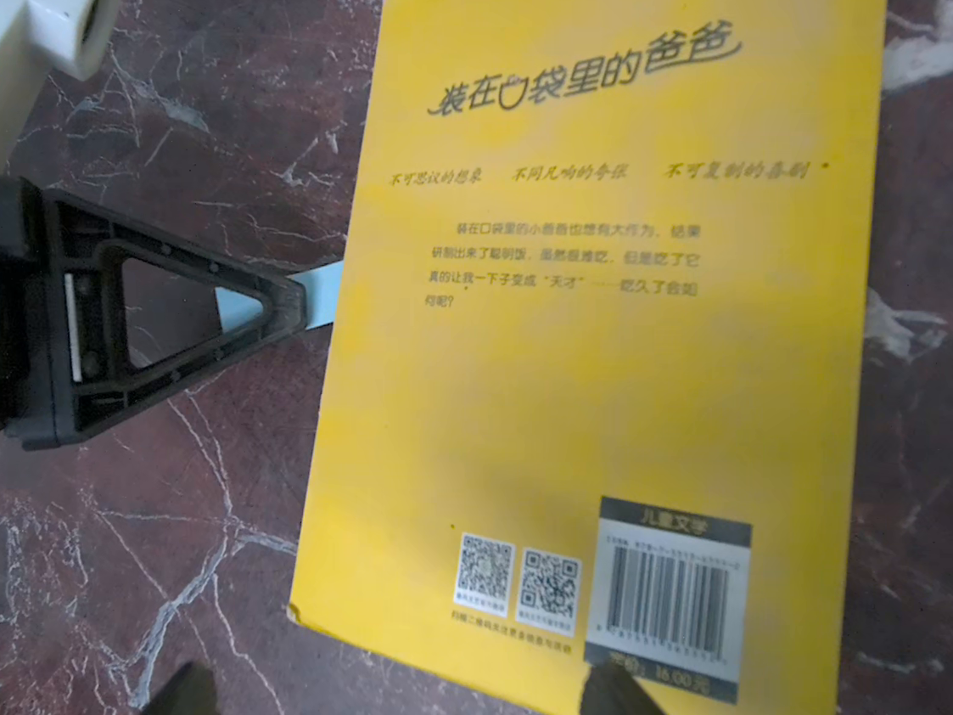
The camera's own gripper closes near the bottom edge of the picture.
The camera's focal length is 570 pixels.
**Question:** How far ahead along the tool axis is the pale blue sticky note from the TCP? (Unit: cm)
**Answer:** 13.2cm.

**Question:** Are my fingertips within 6cm of the yellow book?
**Answer:** No.

**Question:** how far left or right do the fingers have to go to be in line with the pale blue sticky note
(Unit: cm)
**Answer:** Left 2.7cm.

